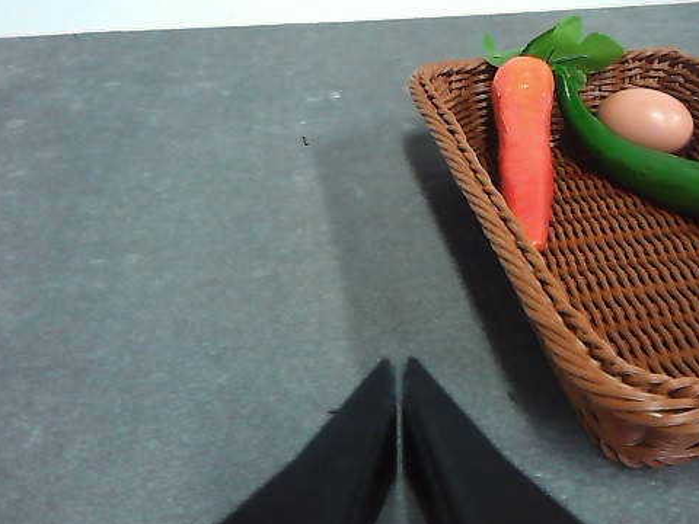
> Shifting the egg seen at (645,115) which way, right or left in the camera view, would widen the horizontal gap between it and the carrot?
right
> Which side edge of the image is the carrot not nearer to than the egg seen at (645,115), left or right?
right
